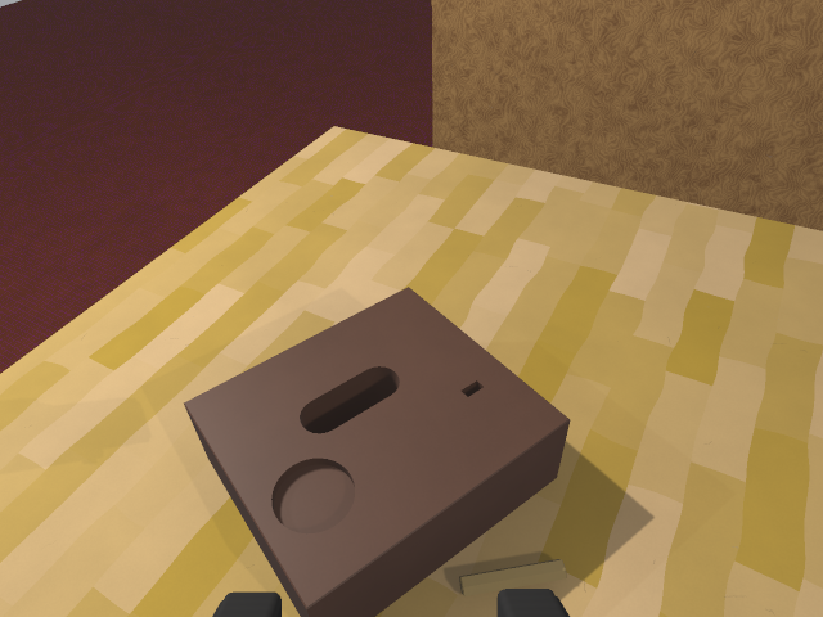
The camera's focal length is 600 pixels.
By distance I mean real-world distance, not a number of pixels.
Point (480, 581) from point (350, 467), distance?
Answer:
~6.7 cm
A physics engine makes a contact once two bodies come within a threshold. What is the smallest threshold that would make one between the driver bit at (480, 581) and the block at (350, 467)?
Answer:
~0.9 cm
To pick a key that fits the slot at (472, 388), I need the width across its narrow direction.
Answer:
~0.5 cm
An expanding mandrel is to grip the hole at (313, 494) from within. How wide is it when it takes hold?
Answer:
~3.2 cm
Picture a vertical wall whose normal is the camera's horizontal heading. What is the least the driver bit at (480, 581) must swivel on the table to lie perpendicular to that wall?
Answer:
~81°
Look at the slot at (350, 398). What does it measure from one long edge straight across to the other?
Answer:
~1.9 cm
